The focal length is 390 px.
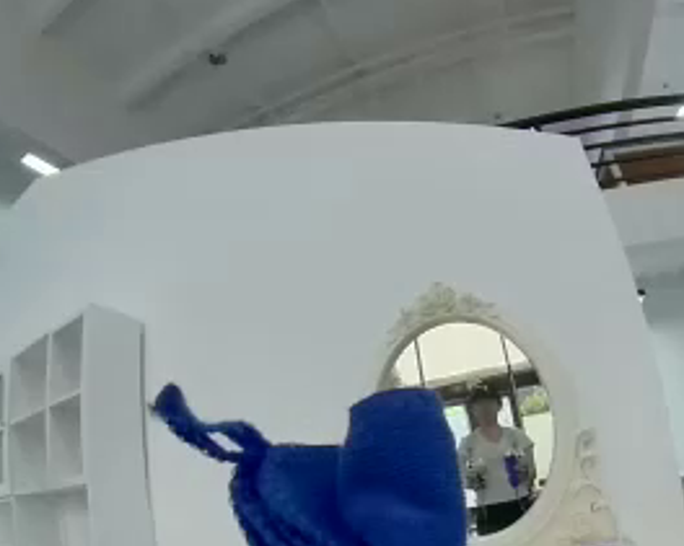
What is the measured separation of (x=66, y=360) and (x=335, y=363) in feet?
3.58

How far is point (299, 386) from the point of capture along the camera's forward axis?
1066 millimetres

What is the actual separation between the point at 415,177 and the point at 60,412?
58.62 inches

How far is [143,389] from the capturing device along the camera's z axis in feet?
4.50

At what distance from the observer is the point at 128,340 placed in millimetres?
1408

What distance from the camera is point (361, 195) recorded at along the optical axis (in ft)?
4.23

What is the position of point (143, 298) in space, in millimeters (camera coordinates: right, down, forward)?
(-791, 68, 1542)

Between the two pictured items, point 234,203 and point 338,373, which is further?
point 234,203

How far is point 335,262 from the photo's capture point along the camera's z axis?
1202 millimetres

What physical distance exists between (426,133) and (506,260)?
55.4cm

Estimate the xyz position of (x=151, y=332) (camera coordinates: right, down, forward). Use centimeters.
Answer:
(-72.6, 19.1, 144.6)

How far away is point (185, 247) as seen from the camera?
1559 mm

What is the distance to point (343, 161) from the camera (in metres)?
1.40

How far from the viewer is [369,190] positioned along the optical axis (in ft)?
4.22

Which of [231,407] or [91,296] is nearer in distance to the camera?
[231,407]

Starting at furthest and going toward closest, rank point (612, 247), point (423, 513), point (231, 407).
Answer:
point (231, 407) → point (612, 247) → point (423, 513)

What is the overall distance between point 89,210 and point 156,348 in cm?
113.5

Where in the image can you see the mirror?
(470,423)
